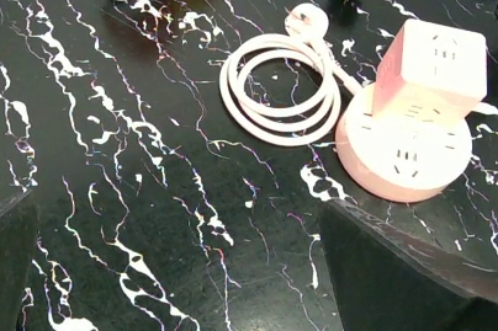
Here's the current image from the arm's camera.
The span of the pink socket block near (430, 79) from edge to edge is 8 cm.
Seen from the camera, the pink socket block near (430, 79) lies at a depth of 33 cm.
